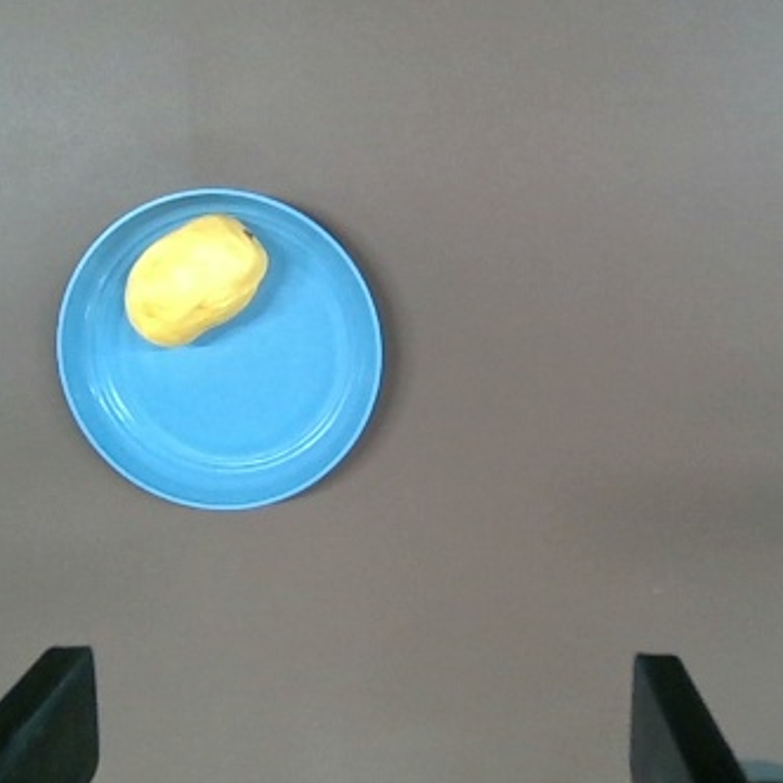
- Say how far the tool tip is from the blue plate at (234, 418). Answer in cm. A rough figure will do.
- The distance separating the blue plate from the fingertips is 43 centimetres.
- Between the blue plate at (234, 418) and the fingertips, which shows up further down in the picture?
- In the picture, the fingertips appear further down.
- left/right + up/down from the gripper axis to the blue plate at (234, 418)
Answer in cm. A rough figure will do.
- In the gripper's own frame, pointing the fingers straight at the blue plate at (234, 418) calls for a shift of 11 centimetres to the left and 4 centimetres down.
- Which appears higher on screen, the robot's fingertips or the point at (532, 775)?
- In the photo, the robot's fingertips appear higher than the point at (532, 775).
